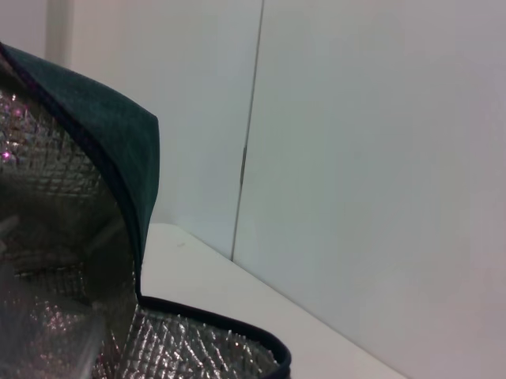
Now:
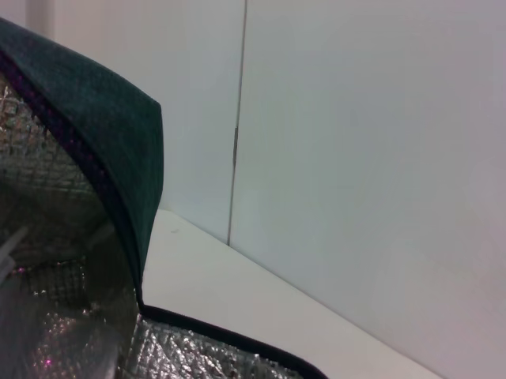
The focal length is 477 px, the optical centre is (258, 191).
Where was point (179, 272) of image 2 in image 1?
[182, 283]
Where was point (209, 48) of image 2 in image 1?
[222, 71]
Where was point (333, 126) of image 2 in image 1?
[335, 149]
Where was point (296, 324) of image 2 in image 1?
[293, 338]
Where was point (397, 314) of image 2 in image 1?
[391, 333]
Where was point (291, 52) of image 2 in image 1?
[298, 78]
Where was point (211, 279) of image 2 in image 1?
[213, 291]
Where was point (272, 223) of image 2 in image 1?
[274, 240]
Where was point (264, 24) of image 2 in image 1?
[274, 51]
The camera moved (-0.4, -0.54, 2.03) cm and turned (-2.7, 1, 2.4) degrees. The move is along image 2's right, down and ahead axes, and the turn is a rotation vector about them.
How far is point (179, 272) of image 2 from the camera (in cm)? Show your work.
Same point in image 1: (182, 283)
Lens distortion: small
With the camera's turn undone = (182, 283) rotated by (2.7, -1, -2.4) degrees = (178, 263)
Parallax in y = 263 - 272 = -9 px, too small to triangulate
Depth by eye ≈ 50.1 cm
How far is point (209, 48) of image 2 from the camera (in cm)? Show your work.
Same point in image 1: (222, 71)
Lens distortion: small
With the camera's turn undone = (222, 71) rotated by (2.7, -1, -2.4) degrees = (208, 48)
Parallax in x = 208 - 209 = -1 px, too small to triangulate
Depth by eye ≈ 57.8 cm
